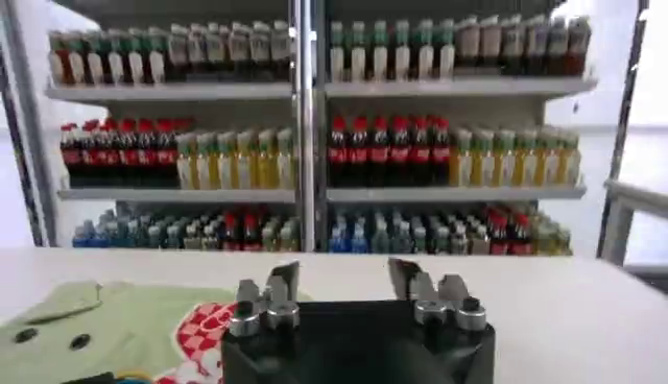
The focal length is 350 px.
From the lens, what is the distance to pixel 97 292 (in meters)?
0.36

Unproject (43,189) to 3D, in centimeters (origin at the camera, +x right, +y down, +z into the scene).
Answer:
(-167.8, -5.3, 194.5)

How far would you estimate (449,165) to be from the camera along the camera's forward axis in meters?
1.22

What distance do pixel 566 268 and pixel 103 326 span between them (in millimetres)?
542

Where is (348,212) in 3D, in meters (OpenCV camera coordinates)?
(0.041, 0.057, 1.450)

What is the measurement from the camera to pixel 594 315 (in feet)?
1.16

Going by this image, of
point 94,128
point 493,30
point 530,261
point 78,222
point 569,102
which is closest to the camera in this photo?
point 530,261

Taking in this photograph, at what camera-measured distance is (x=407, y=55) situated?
1.16 m

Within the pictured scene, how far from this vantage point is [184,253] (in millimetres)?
516

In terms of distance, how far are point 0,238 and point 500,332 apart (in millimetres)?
2762

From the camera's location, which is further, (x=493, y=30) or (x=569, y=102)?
(x=569, y=102)

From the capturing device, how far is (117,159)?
1247mm

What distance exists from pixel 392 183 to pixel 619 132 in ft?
2.33

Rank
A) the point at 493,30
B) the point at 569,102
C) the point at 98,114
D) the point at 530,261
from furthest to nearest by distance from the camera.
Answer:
the point at 98,114 → the point at 569,102 → the point at 493,30 → the point at 530,261

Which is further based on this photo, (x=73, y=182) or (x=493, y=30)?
(x=73, y=182)

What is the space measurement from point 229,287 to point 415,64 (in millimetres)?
1034

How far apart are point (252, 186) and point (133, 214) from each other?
58.2cm

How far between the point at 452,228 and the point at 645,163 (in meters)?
1.29

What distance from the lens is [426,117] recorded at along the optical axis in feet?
4.50

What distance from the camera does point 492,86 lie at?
1.13m

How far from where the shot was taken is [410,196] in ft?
3.90

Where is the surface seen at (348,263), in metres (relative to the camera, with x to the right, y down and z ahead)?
(0.014, 0.090, 0.482)

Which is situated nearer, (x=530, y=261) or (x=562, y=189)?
(x=530, y=261)
